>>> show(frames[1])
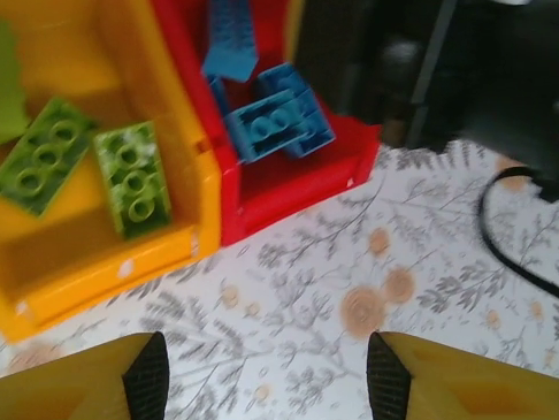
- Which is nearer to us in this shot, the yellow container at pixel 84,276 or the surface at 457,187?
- The yellow container at pixel 84,276.
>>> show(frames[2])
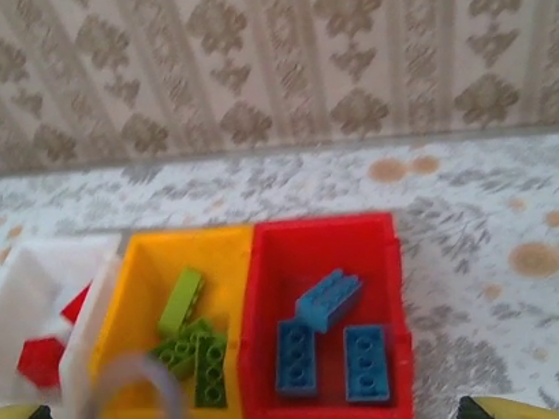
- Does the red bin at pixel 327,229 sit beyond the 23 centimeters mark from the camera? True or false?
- True.
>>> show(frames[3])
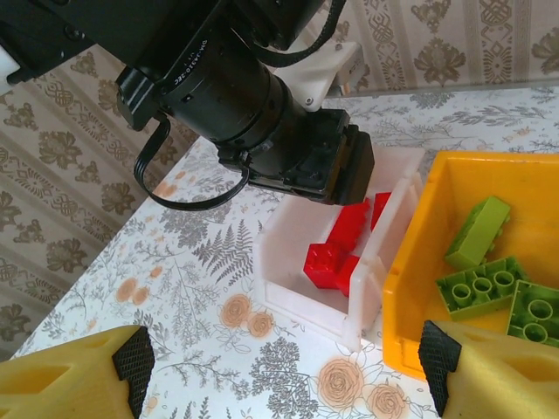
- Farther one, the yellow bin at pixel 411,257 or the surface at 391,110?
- The surface at 391,110.
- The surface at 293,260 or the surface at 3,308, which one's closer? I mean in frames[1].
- The surface at 3,308.
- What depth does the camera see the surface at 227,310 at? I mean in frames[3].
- 39.8 centimeters.
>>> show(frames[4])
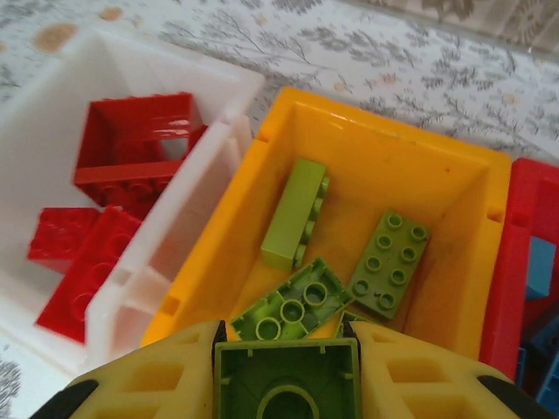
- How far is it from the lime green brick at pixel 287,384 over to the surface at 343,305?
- 11.6 centimeters.
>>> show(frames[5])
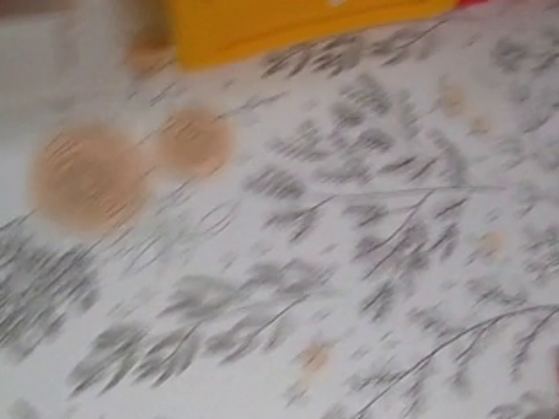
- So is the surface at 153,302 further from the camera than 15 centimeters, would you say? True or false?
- True.
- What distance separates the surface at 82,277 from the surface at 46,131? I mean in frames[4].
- 9.3 centimeters.
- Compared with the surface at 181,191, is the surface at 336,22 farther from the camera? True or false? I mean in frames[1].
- False.
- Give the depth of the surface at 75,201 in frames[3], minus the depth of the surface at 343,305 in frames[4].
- 44.5 centimeters.
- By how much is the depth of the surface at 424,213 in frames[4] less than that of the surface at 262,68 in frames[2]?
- 40.3 centimeters.
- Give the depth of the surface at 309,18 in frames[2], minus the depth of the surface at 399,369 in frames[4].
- 49.8 centimeters.
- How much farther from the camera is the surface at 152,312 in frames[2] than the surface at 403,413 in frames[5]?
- 21.0 centimeters.
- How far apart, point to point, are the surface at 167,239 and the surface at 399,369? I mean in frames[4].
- 11.5 centimeters.
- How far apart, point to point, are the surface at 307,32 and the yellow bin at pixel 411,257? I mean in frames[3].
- 43.9 centimeters.
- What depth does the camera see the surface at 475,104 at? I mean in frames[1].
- 15.6 centimeters.
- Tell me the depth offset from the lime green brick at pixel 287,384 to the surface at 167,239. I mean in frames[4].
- 7.8 centimeters.
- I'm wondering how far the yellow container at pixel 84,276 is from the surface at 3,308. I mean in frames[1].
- 3.8 centimeters.
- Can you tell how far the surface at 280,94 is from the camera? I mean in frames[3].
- 20.4 centimeters.
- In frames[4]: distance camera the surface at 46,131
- 19.7 centimeters.
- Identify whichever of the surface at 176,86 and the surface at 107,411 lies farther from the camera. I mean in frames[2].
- The surface at 176,86.
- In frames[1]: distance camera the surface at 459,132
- 16.8 centimeters.
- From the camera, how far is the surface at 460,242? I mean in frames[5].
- 30.5 centimeters.
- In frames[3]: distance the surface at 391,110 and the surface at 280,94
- 33.4 centimeters.
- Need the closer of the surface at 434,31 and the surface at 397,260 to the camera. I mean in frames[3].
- The surface at 397,260.
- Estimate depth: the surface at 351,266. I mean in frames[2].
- 49.5 centimeters.
